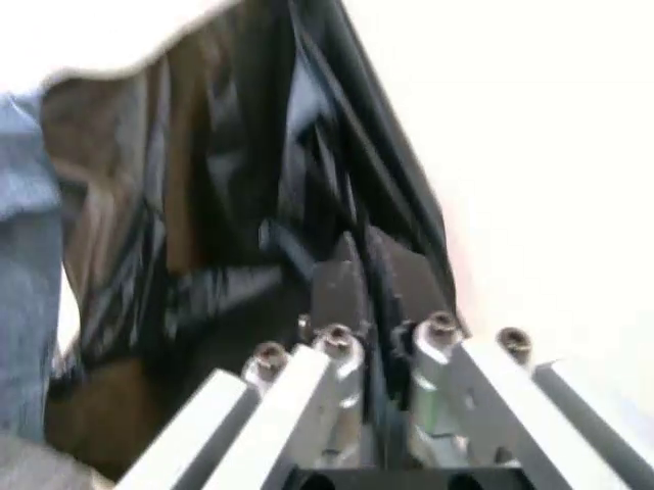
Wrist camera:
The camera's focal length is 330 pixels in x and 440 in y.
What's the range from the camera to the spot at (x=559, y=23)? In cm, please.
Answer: 28.3
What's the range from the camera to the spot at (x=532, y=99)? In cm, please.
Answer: 30.1
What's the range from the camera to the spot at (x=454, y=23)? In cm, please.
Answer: 30.6
